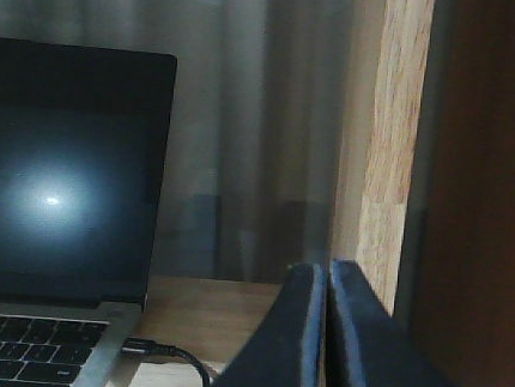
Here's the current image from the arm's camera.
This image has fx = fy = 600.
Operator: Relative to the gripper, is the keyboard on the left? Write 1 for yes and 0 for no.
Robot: 1
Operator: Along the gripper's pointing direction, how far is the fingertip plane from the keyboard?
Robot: 21.5 cm
